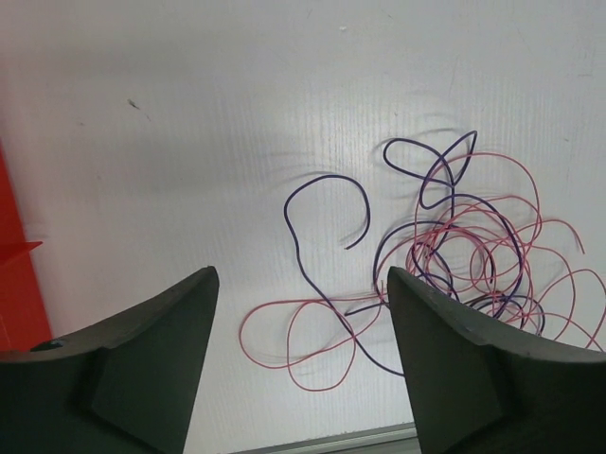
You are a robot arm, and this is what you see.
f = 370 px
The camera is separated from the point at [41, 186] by 9.1 in.
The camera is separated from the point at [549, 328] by 11.8 in.
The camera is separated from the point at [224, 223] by 9.8 in.
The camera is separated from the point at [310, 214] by 10.0 in.
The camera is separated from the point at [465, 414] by 3.1 in.
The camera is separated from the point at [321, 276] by 10.5 in.
